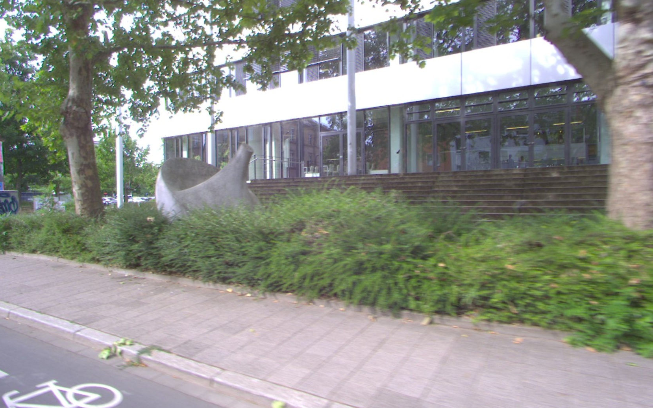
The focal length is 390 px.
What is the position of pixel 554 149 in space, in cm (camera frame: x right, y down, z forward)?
(2584, -593, 4527)

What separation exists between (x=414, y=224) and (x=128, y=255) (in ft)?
17.4

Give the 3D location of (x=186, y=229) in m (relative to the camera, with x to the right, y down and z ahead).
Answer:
(-2.22, 0.40, 6.01)

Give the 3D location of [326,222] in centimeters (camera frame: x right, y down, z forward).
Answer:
(-1, 25, 549)

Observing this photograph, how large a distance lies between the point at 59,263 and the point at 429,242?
25.3 ft

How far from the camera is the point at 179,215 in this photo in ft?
23.5

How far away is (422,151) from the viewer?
18.7m

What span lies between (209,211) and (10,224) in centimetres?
742

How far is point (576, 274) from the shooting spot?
3721 millimetres

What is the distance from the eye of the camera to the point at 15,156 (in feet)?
112

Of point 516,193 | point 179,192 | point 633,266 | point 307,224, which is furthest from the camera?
point 516,193

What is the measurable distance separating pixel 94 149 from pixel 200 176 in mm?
2642

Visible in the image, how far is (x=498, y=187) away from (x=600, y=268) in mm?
7722

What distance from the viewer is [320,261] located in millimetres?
4797

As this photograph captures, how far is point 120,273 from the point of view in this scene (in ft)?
22.9

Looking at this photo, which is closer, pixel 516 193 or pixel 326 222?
pixel 326 222

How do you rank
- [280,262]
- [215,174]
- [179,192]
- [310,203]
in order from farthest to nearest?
[215,174] → [179,192] → [310,203] → [280,262]

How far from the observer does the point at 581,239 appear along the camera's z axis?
14.1 ft

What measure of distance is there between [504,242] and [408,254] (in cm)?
117

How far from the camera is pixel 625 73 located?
381cm

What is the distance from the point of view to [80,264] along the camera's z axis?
777 cm

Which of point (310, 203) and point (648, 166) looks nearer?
point (648, 166)

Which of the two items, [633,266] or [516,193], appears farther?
[516,193]
